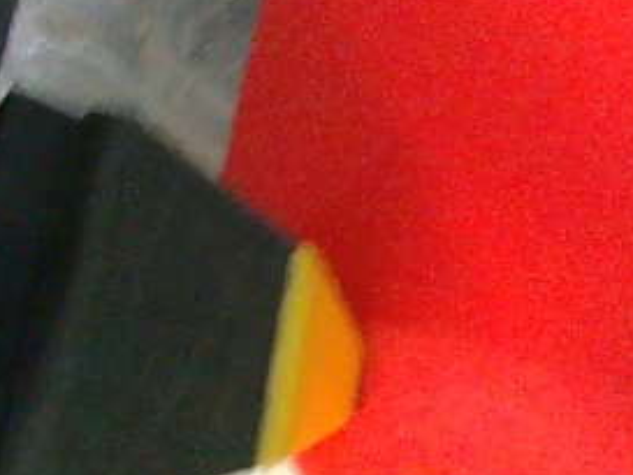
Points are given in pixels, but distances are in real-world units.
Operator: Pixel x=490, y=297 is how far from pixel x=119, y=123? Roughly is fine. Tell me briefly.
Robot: Roughly 7 centimetres.
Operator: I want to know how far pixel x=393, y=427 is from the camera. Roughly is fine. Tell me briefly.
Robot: Roughly 17 centimetres.
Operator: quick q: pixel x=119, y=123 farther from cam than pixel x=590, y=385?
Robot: no
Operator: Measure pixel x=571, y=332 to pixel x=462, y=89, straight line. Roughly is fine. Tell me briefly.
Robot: Roughly 5 centimetres.
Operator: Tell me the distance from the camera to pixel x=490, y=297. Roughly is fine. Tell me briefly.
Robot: About 16 centimetres.
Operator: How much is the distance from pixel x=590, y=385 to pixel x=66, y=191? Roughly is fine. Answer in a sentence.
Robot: I get 9 centimetres.
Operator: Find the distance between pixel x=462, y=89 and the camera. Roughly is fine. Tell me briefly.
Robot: Approximately 17 centimetres.
